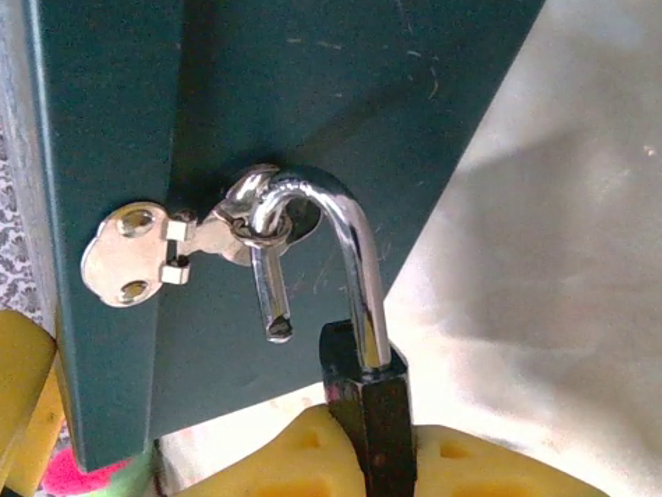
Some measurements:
The distance of the surface at [301, 294] from the surface at [314, 99] is about 51mm.
The estimated depth of the surface at [601, 34] from the camera is 80mm.
The range from the camera to the surface at [314, 99] is 83mm.
Out of the surface at [254, 245] and the surface at [216, 446], the one further from the camera is the surface at [216, 446].
The camera sees the surface at [9, 181] at a depth of 663mm.
